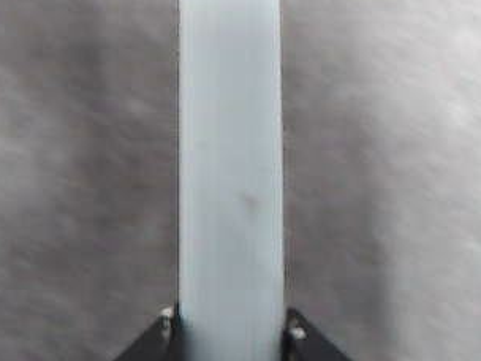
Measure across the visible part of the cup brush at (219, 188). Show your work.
Physical size ≈ 1.7 cm
Edge pixels: (179, 188), (282, 188)
Size in the image = 282 - 179 = 103 px
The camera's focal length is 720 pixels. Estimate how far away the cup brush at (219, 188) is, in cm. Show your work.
Depth = focal length · physical size / size in the image = 720 · 1.7 / 103 = 11.9 cm
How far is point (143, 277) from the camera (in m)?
0.162
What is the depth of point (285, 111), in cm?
17.8
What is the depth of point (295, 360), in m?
0.111
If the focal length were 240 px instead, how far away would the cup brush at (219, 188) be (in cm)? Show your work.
Depth = focal length · physical size / size in the image = 240 · 1.7 / 103 = 4.0 cm
